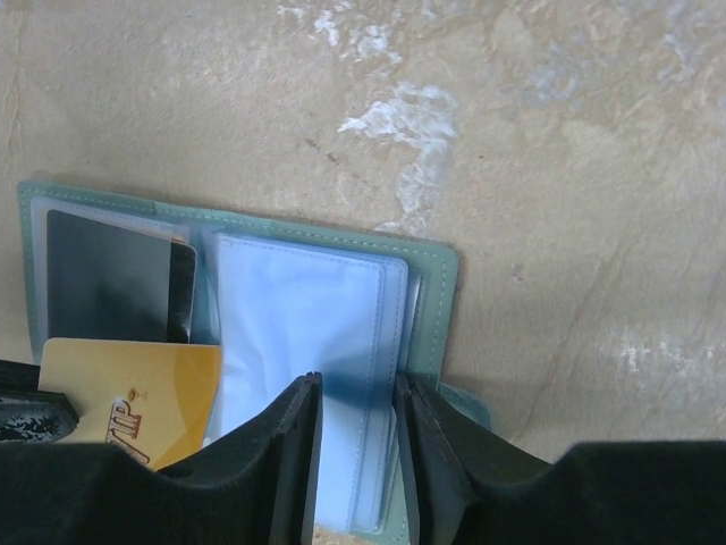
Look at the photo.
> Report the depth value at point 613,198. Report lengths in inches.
5.0 in
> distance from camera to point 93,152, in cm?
17.5 cm
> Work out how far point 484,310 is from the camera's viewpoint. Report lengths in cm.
14.5 cm
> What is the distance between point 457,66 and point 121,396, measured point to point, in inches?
5.7 in
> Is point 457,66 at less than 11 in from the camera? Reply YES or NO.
YES
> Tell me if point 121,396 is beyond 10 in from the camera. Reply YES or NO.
NO
